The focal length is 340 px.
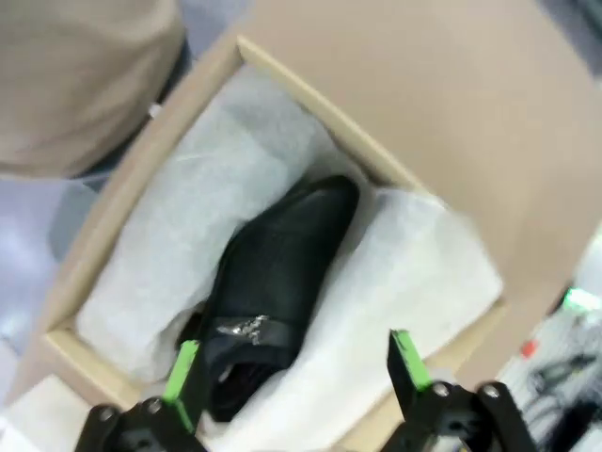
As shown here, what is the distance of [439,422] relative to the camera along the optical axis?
8.4 cm

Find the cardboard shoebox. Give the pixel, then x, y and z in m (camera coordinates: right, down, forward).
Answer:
(113, 221), at (-0.160, -0.011, 0.263)

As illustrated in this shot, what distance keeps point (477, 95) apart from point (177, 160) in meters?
0.364

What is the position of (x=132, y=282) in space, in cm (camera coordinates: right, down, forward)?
(-15.4, 4.4, 28.6)

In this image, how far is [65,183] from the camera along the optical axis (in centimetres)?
122.9

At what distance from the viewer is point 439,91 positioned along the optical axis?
1.214 ft

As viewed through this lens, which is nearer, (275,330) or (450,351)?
(275,330)

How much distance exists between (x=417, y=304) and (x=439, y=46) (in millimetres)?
313

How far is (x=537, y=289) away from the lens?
1.391ft

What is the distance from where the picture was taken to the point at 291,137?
300 mm

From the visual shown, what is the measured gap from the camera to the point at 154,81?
1.429ft

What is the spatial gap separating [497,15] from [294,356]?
51.1cm

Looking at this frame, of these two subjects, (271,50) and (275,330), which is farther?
(271,50)

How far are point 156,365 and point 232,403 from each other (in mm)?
85

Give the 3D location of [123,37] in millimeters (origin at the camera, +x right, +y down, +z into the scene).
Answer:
(-209, -233, 318)

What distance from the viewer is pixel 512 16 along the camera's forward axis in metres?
0.358

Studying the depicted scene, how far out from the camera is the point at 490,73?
1.214ft

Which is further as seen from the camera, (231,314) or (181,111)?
(231,314)
